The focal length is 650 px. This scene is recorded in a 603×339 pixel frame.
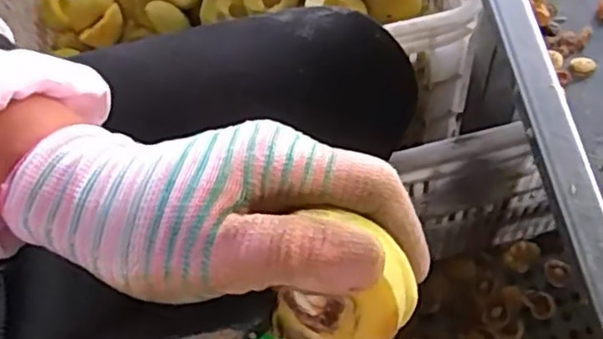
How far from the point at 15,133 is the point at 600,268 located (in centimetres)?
25.7

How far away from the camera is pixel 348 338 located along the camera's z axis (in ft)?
0.779

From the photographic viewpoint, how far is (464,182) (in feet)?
1.843

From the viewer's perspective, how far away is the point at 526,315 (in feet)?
2.343

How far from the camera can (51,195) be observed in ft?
0.794

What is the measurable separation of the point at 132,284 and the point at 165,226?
2.6 centimetres

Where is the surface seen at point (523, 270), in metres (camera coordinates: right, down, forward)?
(0.264, 0.120, 0.745)

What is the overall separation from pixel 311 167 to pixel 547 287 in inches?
23.32

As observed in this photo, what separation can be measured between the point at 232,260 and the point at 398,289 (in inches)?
2.35

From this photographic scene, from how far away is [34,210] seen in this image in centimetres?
24.4

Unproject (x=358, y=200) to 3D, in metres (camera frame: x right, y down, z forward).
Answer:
(0.021, 0.011, 0.234)

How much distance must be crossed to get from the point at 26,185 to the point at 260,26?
24.8cm

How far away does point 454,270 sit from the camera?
2.447 ft

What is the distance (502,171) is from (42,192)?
1.369 feet

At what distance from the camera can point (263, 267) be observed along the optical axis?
21.3cm

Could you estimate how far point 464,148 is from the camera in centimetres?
52.7

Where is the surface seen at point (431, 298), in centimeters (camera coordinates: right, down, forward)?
(15.2, 15.1, 74.5)

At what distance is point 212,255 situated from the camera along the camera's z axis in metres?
0.216
